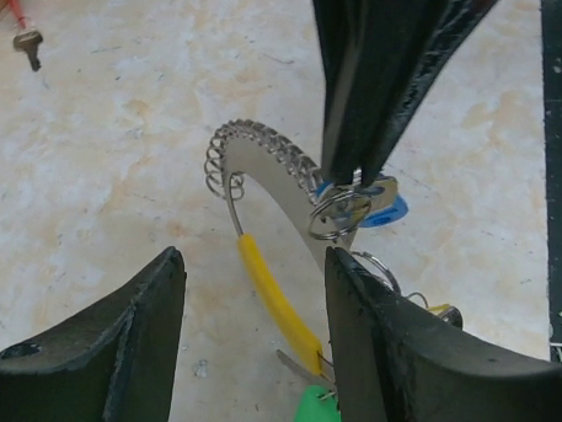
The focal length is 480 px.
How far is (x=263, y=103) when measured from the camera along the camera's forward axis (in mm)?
341

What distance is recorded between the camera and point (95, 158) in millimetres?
319

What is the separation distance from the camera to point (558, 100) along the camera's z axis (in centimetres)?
35.7

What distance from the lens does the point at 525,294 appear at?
0.260m

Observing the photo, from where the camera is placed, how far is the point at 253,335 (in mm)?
251

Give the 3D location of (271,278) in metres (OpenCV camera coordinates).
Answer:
(-0.006, 0.036, 0.255)

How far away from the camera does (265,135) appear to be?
19.0cm

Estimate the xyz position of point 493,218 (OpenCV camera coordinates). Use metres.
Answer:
(0.123, 0.004, 0.286)

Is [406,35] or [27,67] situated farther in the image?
[27,67]

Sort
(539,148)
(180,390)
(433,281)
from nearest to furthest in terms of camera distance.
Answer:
(180,390), (433,281), (539,148)

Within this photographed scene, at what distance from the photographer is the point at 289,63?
0.364 m

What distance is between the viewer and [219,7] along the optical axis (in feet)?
1.331

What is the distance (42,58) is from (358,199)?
34.3 centimetres

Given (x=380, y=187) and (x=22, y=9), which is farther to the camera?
(x=22, y=9)

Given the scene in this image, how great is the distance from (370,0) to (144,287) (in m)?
0.080

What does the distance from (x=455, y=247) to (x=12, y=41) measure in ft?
1.262

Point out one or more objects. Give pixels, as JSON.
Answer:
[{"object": "keyring", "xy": [277, 299]}, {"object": "blue-capped key", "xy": [384, 211]}]

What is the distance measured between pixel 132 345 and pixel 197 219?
207mm
